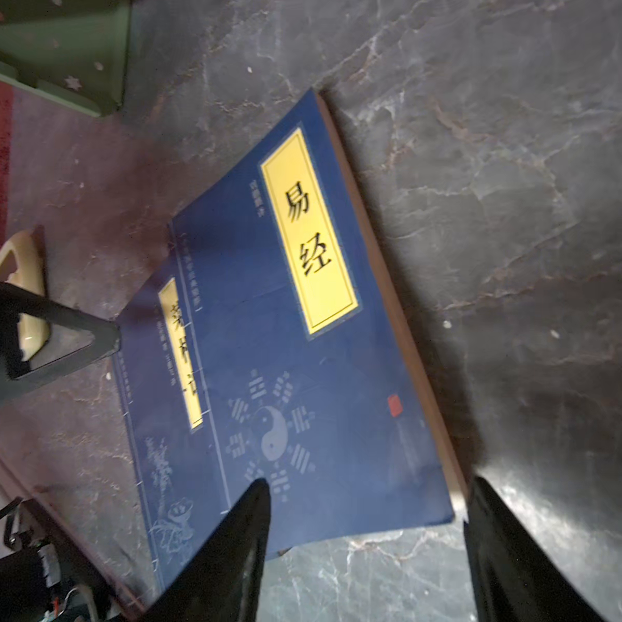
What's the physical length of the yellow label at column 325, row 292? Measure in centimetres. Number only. 9.1
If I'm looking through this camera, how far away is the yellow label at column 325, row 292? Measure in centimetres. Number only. 16.0
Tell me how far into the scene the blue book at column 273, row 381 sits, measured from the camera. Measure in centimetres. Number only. 17.5
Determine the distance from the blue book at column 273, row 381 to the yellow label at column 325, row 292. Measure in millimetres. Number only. 51
